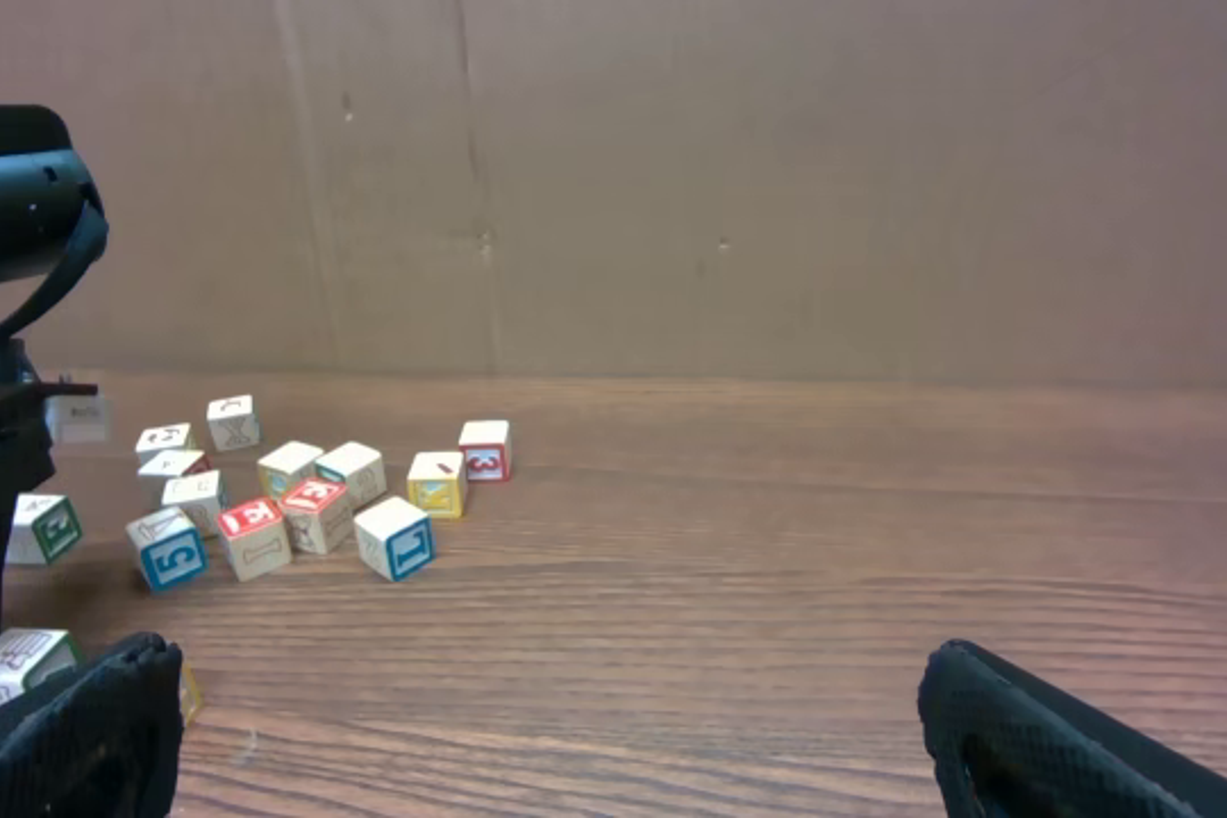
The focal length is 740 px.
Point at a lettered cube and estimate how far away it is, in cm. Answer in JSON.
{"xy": [437, 466], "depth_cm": 45.1}
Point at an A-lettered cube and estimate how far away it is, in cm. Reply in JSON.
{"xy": [251, 523], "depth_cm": 40.4}
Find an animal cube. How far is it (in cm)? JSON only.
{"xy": [28, 655], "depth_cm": 32.0}
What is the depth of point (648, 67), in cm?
52.3
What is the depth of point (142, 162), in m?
0.618
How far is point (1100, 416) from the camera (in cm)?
52.7
